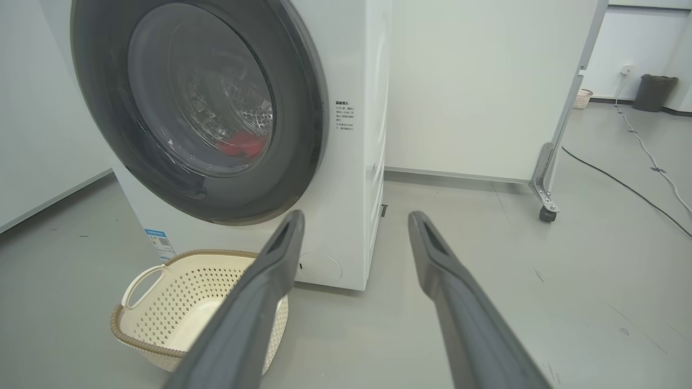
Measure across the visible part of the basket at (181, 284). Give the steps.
Physical span ≈ 22.6 cm
Edge pixels: (136, 348), (207, 250)
Apparent span = √((207 − 136)² + (348 − 250)²) = 121 px
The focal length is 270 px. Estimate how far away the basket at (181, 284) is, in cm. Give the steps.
Depth = focal length × physical span ÷ apparent span = 270 × 22.6 ÷ 121 = 50.4 cm
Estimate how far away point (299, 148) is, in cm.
42.8
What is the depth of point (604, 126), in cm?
170.2
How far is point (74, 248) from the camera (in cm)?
82.6
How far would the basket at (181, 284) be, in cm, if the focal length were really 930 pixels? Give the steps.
Depth = focal length × physical span ÷ apparent span = 930 × 22.6 ÷ 121 = 173.7 cm
